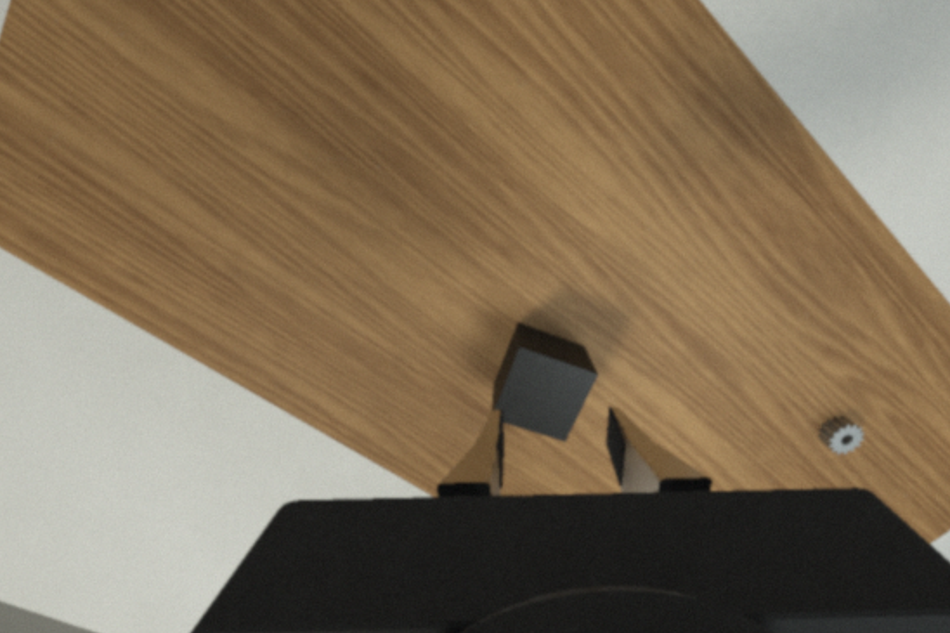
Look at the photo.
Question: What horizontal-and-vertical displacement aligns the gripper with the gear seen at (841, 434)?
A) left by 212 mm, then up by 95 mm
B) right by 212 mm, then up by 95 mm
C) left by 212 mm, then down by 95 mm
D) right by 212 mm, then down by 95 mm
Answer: D

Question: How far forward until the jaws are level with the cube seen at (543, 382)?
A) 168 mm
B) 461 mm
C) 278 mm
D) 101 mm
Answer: D

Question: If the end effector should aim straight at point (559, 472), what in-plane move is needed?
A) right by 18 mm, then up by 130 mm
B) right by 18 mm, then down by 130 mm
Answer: B

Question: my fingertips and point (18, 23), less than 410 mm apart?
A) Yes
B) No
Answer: A

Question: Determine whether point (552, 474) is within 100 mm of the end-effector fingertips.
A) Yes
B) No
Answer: B

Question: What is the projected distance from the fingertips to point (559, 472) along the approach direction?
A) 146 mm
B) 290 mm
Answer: A

